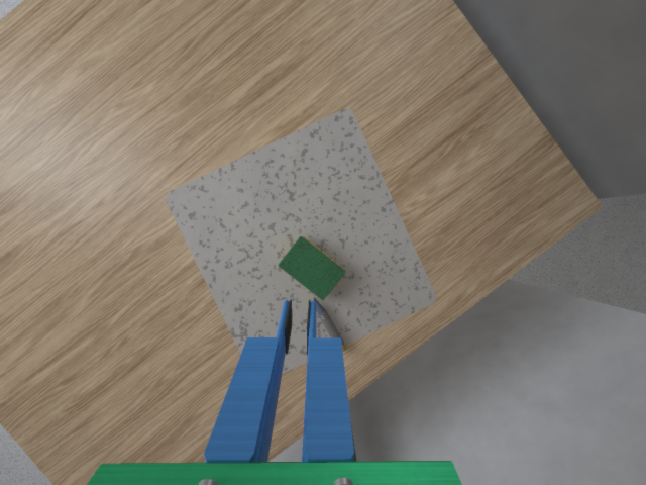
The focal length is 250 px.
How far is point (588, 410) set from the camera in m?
0.442

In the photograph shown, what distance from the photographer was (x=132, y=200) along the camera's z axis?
425 millimetres

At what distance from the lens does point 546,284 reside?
1129mm

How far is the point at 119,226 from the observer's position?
42.7cm

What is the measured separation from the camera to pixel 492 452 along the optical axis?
1.591 ft

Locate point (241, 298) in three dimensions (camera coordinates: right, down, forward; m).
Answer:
(-0.143, 0.098, 0.432)

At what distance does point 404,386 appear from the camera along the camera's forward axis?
783 mm

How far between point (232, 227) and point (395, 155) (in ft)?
1.008

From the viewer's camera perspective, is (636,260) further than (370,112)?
Yes

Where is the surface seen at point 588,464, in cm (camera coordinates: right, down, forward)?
(41.9, 34.9, 38.8)

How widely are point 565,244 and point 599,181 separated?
35.51 inches

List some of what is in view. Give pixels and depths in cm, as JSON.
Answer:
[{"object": "marker", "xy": [329, 323], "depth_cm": 41.8}, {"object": "sponge", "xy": [312, 268], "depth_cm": 40.1}]

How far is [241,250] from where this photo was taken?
0.429 m

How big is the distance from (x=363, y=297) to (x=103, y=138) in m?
0.524

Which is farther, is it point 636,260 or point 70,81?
point 636,260

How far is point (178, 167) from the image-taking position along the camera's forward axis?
42.3 cm

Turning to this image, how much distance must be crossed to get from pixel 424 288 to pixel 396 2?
0.487 meters

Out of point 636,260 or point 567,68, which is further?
point 636,260
